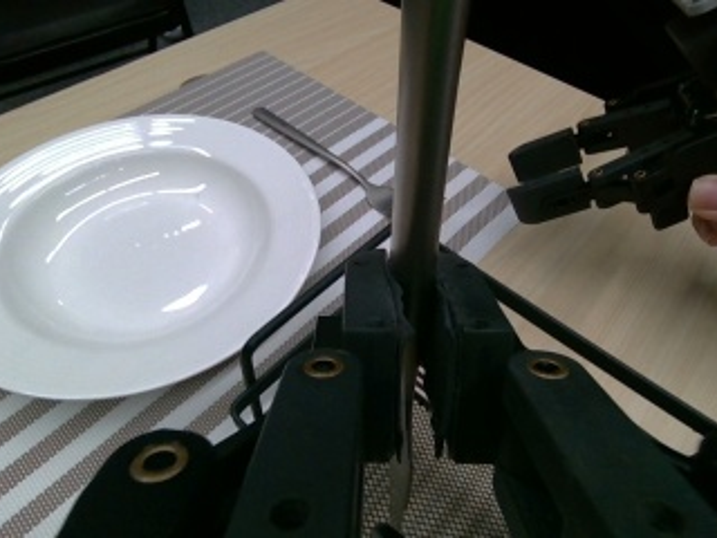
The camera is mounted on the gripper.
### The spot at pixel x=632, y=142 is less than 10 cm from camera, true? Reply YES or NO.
NO

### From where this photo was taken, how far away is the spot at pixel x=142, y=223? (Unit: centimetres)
32.0

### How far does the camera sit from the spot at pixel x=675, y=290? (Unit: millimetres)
309

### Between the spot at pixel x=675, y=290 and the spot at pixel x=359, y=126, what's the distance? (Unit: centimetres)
26.0

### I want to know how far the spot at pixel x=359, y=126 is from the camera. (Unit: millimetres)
403

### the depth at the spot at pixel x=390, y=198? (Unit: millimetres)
350

